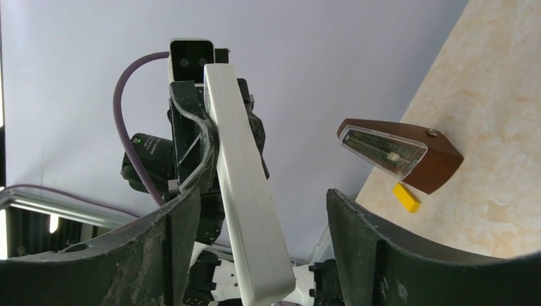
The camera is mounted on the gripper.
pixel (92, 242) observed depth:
7.7 cm.
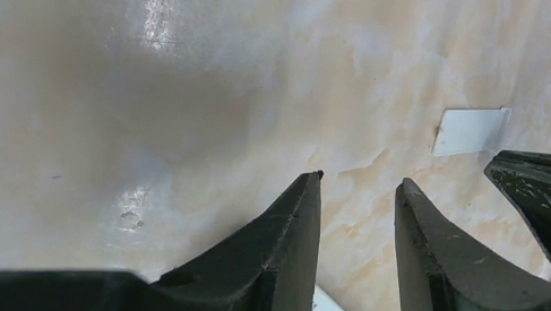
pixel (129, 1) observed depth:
12.5 cm.
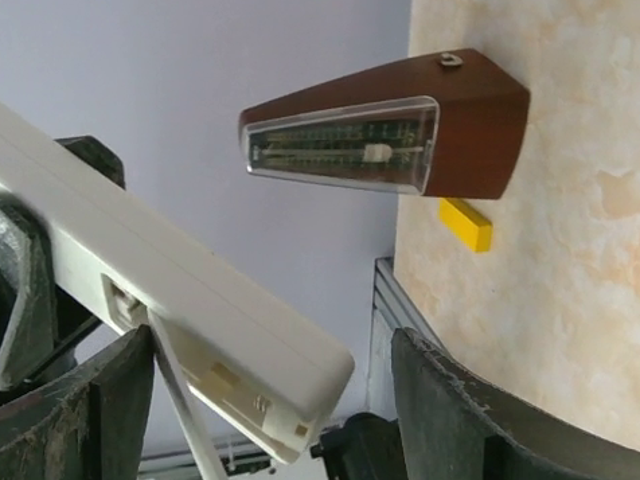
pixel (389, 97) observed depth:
42.5 cm.
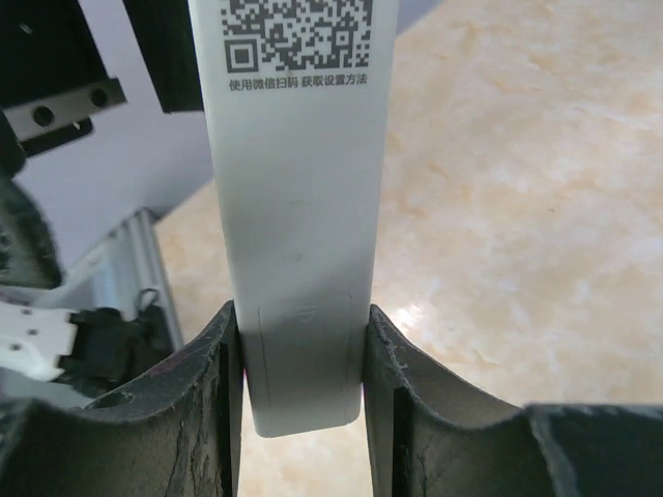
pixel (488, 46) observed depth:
58.6 cm.
